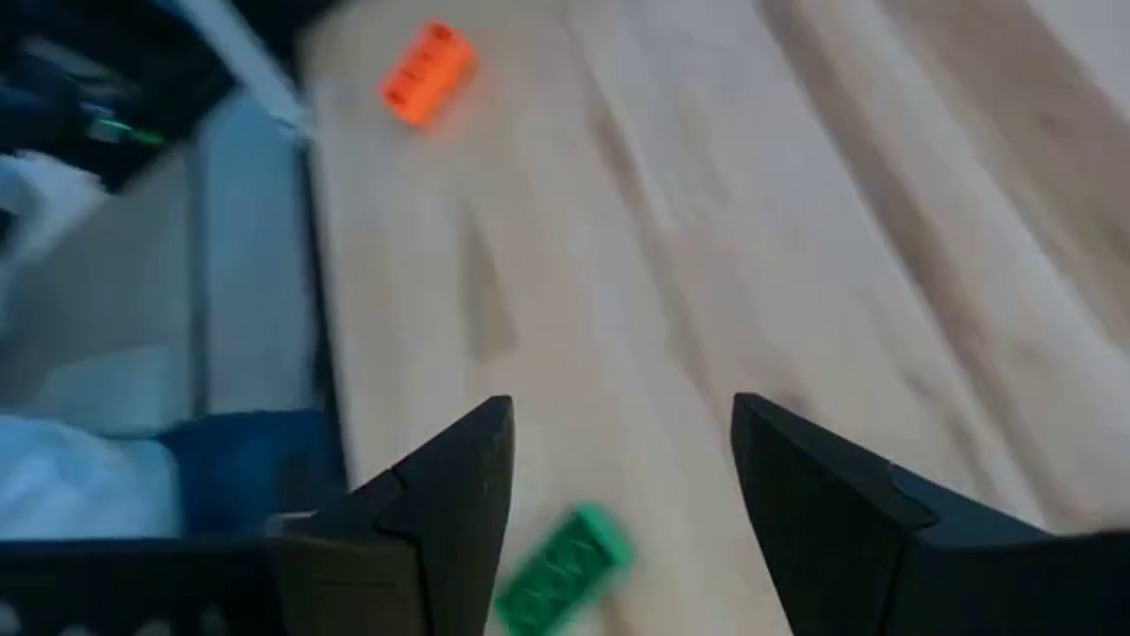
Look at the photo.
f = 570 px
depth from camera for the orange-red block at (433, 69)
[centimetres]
36.7 cm.
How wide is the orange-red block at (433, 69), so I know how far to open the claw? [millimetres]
37 mm.
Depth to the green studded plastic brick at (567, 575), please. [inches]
9.7 in.
